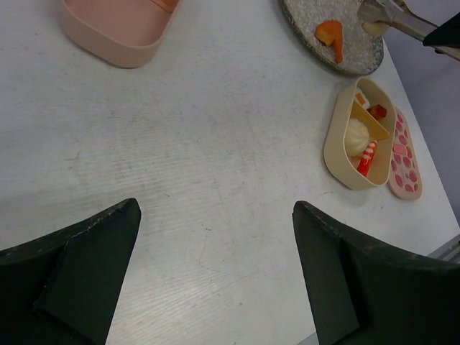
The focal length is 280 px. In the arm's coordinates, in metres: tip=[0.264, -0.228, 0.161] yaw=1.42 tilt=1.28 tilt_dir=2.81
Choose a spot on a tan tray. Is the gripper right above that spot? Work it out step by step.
Tan tray: pixel (339, 164)
Where the gripper would land: (142, 237)
Gap right in the image ≈ 0.256 m
Gap up in the image ≈ 0.113 m
Image right, in the arm's axes = (cos(yaw), sin(yaw)) = (cos(1.42), sin(1.42)) = (0.150, 0.989)
Image up, in the arm's axes = (-sin(yaw), cos(yaw)) = (-0.989, 0.150)
Move = gap right × image right + gap up × image up = 0.256 × (0.150, 0.989) + 0.113 × (-0.989, 0.150) = (-0.073, 0.270) m
Goal = tip + move = (0.264, -0.228) + (-0.073, 0.270) = (0.191, 0.042) m
Length of the move = √((-0.073)² + 0.270²) = 0.280 m
Lined up (within 0.02 m)? 0.280 ≥ 0.02, so no
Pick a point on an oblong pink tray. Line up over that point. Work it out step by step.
Oblong pink tray: pixel (122, 31)
Where the gripper would land: (142, 237)
Gap right in the image ≈ -0.048 m
Gap up in the image ≈ 0.222 m
Image right, in the arm's axes = (cos(yaw), sin(yaw)) = (cos(1.42), sin(1.42)) = (0.150, 0.989)
Image up, in the arm's axes = (-sin(yaw), cos(yaw)) = (-0.989, 0.150)
Move = gap right × image right + gap up × image up = -0.048 × (0.150, 0.989) + 0.222 × (-0.989, 0.150) = (-0.227, -0.014) m
Goal = tip + move = (0.264, -0.228) + (-0.227, -0.014) = (0.037, -0.242) m
Length of the move = √((-0.227)² + (-0.014)²) = 0.227 m
Already lined up (within 0.02 m)? 0.227 ≥ 0.02, so no
